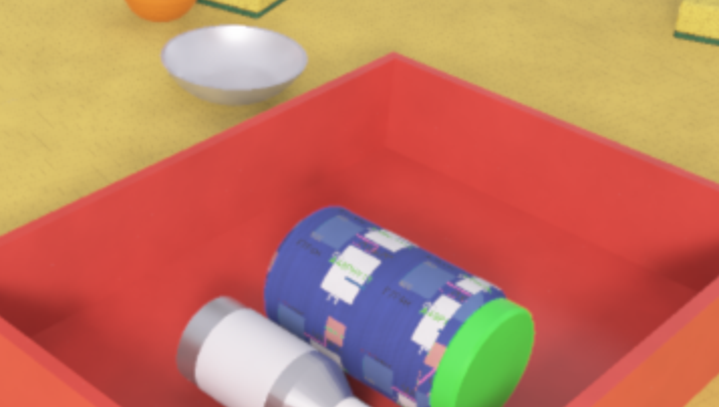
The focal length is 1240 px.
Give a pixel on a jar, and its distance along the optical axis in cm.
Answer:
[399, 319], 64.6 cm

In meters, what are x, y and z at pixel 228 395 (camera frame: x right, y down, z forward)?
(-0.068, 0.101, 0.646)

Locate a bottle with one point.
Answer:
(274, 379)

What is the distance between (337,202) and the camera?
862 millimetres

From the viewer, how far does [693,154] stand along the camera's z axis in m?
0.97

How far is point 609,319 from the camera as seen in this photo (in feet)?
2.55

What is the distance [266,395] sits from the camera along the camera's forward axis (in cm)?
63.0

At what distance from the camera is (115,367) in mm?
694

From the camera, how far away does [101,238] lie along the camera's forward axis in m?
0.72

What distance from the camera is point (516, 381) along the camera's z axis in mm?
687

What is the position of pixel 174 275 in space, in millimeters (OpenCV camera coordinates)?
(-116, 45, 774)

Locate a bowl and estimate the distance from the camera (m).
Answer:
(234, 63), 1.025 m

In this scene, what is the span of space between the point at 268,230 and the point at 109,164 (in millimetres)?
142

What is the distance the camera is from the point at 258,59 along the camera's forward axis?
102.5cm
